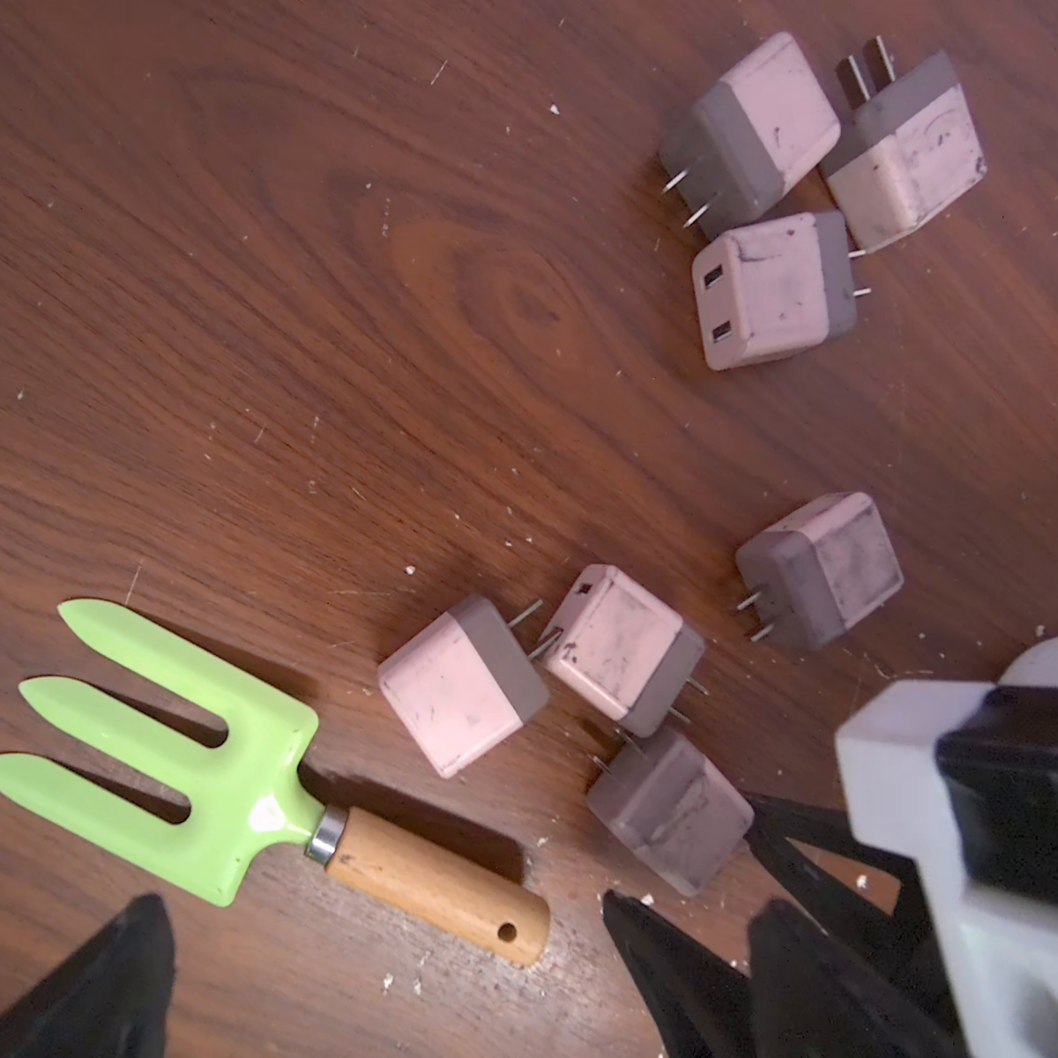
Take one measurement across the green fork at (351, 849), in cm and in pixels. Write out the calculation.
Physical size ~ 19.1 cm
Edges: (24, 682), (543, 948)
Size in the image = sqrt((543 - 24)**2 + (948 - 682)**2) = 583 px
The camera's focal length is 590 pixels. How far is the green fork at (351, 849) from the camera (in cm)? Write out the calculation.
Depth = focal length * physical size / size in the image = 590 * 19.1 / 583 = 19.3 cm
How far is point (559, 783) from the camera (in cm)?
23.0
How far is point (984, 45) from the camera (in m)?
0.254
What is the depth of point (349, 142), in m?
0.203
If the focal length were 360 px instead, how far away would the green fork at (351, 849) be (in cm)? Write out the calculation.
Depth = focal length * physical size / size in the image = 360 * 19.1 / 583 = 11.8 cm
